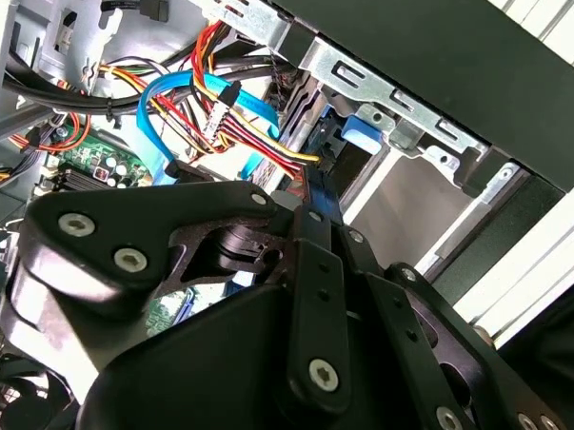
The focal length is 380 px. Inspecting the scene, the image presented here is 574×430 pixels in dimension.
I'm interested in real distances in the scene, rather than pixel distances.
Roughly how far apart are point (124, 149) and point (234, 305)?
0.895 ft

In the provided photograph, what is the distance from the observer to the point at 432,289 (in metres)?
0.12

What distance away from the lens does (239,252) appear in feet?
0.37

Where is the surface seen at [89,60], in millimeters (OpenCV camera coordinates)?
(-122, -96, 232)

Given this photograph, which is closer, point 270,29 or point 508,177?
point 270,29

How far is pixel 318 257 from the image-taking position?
0.317 ft

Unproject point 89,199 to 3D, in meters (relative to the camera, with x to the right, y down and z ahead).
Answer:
(-0.041, -0.003, 0.079)

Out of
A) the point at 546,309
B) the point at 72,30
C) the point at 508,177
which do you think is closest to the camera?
the point at 508,177

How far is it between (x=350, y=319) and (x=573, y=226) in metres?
0.38

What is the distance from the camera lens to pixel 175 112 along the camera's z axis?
0.23 meters

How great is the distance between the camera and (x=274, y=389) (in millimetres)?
65

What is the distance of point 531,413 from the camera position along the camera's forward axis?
0.274ft

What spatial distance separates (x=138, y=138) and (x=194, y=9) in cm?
19.1

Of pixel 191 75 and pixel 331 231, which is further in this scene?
pixel 191 75

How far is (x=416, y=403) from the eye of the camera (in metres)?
0.07

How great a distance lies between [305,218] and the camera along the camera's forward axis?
0.12 m

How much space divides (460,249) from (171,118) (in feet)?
0.58

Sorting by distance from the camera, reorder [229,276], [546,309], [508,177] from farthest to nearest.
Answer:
1. [546,309]
2. [508,177]
3. [229,276]

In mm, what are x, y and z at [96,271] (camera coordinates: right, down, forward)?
(-33, 10, 65)

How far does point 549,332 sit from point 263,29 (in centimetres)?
42.0

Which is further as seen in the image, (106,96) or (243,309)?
(106,96)

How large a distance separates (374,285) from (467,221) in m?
0.09

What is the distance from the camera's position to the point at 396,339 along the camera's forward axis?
0.08m
